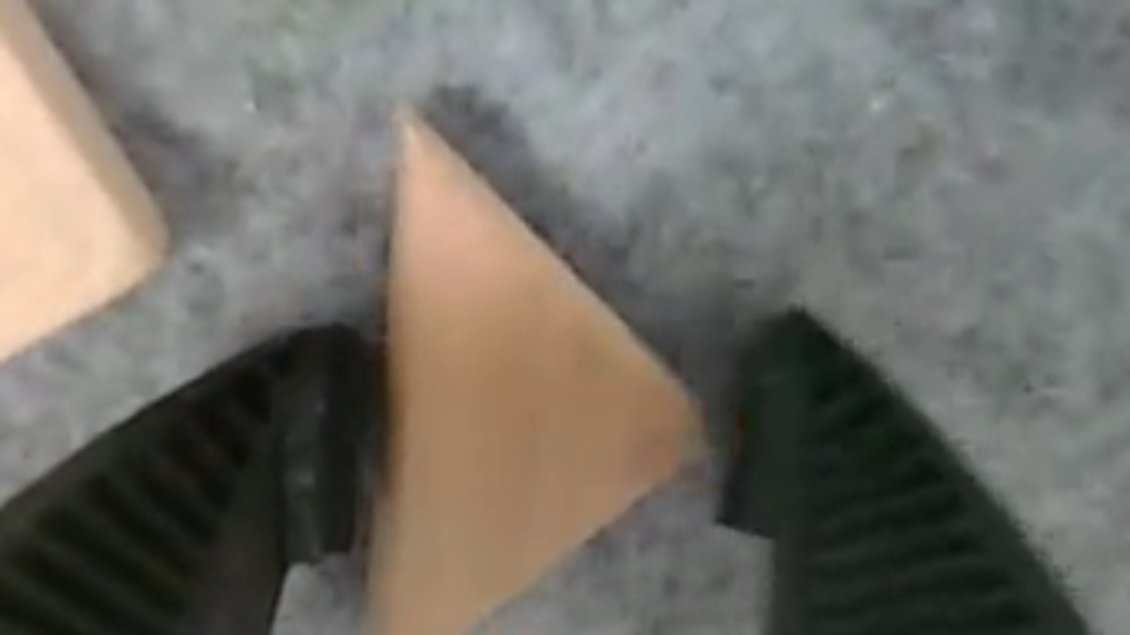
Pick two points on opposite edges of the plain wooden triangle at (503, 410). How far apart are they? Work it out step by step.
True span ≈ 2.3 cm
Endpoints: (390, 403), (702, 424)
Span in pixels = √((702 - 390)² + (424 - 403)²) = 313 px
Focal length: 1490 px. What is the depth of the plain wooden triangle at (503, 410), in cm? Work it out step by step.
Distance = focal length · true span / span in pixels = 1490 · 2.3 / 313 = 10.9 cm
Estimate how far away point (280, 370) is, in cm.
11.0
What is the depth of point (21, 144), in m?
0.10
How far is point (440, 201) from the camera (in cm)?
10.5
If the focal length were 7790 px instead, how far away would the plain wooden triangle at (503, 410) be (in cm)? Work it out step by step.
Distance = focal length · true span / span in pixels = 7790 · 2.3 / 313 = 57.2 cm
